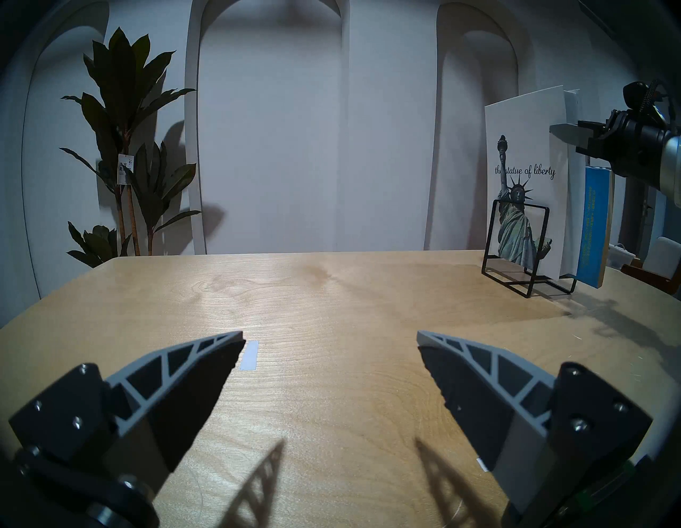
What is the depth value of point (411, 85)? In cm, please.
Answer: 127.3 cm
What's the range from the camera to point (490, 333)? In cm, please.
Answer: 27.7 cm
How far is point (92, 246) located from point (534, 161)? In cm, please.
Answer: 137.8 cm
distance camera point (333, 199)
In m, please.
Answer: 1.543 m
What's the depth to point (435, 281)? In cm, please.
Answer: 42.8 cm
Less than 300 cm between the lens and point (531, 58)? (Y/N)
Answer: Y
